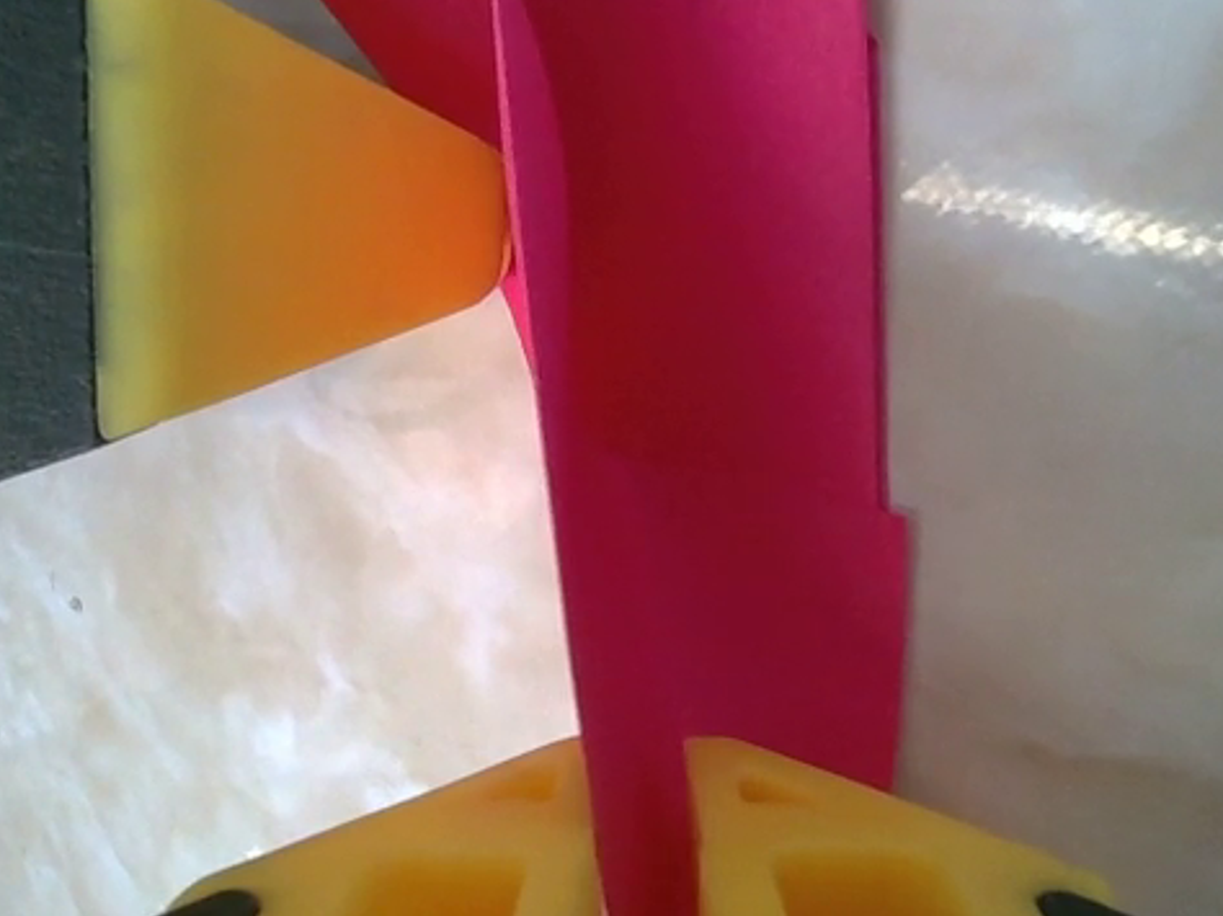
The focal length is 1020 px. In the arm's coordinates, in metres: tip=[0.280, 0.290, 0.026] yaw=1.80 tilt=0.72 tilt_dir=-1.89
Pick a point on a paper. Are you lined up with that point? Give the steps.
Paper: pixel (710, 287)
Going straight down, the gripper lands at: (749, 720)
Gap right in the picture ~ 0.001 m
Gap up in the picture ~ 0.046 m
Picture right, in the arm's axes = (cos(yaw), sin(yaw)) = (cos(1.80), sin(1.80)) = (-0.227, 0.974)
Picture up, in the arm's axes = (-sin(yaw), cos(yaw)) = (-0.974, -0.227)
Move = gap right * picture right + gap up * picture up = 0.001 * (-0.227, 0.974) + 0.046 * (-0.974, -0.227) = (-0.045, -0.009) m
Goal = tip + move = (0.280, 0.290) + (-0.045, -0.009) = (0.235, 0.281) m
Length of the move = sqrt((-0.045)**2 + (-0.009)**2) = 0.046 m
Lined up (within 0.02 m)? 0.046 >= 0.02, so no
